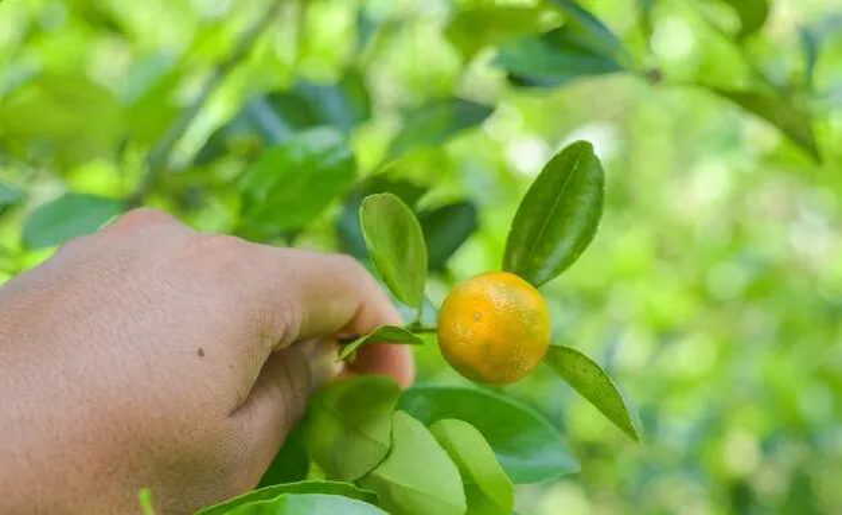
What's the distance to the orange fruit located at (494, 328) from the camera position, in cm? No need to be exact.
43 centimeters
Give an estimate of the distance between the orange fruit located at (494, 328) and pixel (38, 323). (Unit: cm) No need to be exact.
13 centimeters
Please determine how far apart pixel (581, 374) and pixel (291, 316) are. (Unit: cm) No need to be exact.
9 centimeters
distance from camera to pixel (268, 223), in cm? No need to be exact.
56 centimeters
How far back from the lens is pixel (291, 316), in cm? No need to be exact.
47 centimeters
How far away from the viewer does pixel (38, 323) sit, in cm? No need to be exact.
43 centimeters
